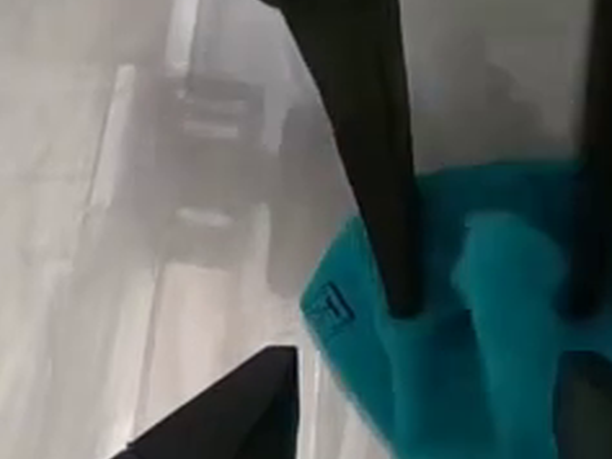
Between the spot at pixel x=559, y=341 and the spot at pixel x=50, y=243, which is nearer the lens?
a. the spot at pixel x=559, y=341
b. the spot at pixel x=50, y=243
a
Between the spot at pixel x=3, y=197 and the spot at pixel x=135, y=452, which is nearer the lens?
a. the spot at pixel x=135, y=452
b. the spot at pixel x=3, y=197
a
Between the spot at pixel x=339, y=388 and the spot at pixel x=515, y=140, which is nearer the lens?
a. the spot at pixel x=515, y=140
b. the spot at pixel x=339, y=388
b
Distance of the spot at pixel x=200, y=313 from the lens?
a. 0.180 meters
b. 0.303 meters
a
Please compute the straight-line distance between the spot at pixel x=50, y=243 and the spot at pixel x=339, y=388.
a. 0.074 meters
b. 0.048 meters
a
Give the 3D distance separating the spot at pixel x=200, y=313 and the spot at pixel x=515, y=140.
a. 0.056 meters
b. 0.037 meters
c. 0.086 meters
c
